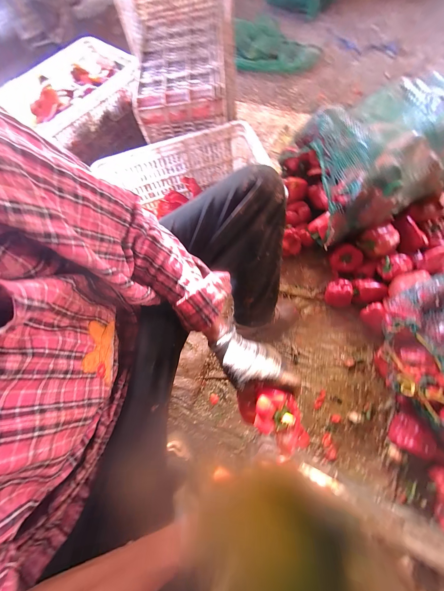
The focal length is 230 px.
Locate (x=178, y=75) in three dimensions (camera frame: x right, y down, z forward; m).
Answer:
(-0.143, -0.729, 0.757)

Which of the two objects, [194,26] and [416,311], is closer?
[416,311]

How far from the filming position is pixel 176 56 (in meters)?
0.807

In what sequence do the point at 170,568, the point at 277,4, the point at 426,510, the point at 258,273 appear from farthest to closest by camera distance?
the point at 277,4, the point at 426,510, the point at 258,273, the point at 170,568

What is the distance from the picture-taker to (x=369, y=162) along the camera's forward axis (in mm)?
701

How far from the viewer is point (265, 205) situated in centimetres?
37.2

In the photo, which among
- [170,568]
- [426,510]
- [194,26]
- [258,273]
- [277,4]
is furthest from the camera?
[277,4]

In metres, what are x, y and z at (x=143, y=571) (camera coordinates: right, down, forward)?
(-0.084, 0.297, 0.246)

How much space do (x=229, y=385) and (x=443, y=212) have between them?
97.2 centimetres

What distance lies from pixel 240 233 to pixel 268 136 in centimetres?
108.0

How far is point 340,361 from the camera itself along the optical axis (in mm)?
738

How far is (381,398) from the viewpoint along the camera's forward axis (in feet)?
2.270

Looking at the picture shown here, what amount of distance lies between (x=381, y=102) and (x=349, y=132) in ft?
0.746

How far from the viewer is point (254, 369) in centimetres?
33.4

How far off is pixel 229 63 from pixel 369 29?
4.303 ft

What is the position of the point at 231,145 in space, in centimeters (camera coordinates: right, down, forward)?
(3.2, -52.7, 80.5)

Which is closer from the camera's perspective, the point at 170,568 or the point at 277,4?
the point at 170,568

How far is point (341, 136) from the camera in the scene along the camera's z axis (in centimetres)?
73.9

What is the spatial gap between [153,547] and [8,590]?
0.433 feet

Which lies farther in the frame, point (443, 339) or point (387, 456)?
point (387, 456)

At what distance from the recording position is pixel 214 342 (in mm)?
350

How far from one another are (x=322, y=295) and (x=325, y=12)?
2069 mm

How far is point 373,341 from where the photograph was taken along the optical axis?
2.436 ft
